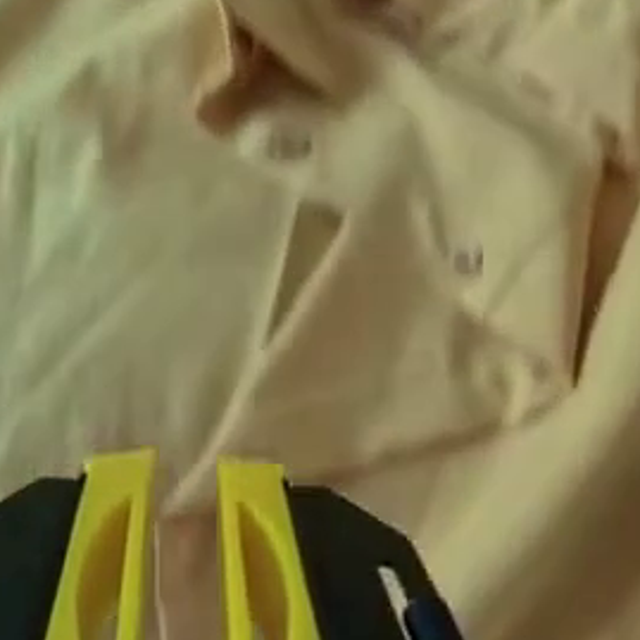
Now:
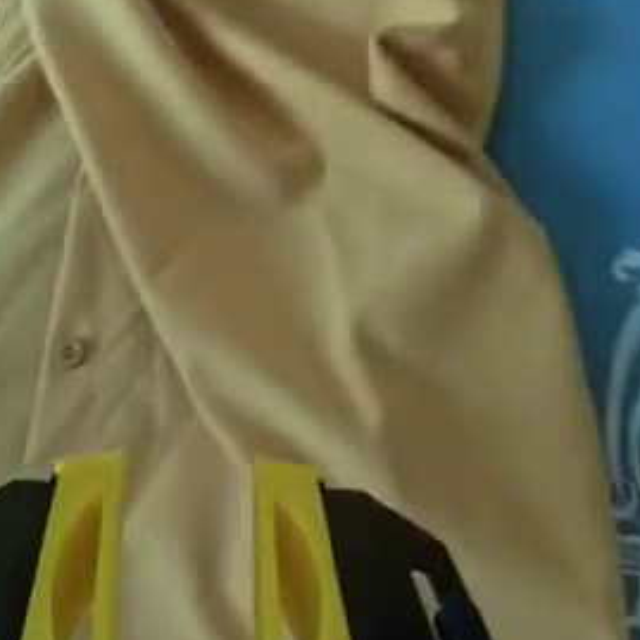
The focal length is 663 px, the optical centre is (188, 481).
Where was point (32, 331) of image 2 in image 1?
[123, 274]
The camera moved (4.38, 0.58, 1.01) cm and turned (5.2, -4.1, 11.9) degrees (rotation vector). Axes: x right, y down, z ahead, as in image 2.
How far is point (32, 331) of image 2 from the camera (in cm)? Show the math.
Match in image 1: (123, 274)
Lens distortion: small
Corrected for the turn = (123, 274) rotated by (-5.2, 4.1, -11.9) degrees = (137, 351)
Shift in x = 137 - 32 = 105 px
Pixels from centre = 137 - 188 = -51 px
Depth = (focal length * move right - pixels from centre * move ahead) / shift = (663 * 4.38 - (-51) * 1.01) / 105 = (2903.94 - (-51.51)) / 105 = 2955.45 / 105 = 28.1 cm
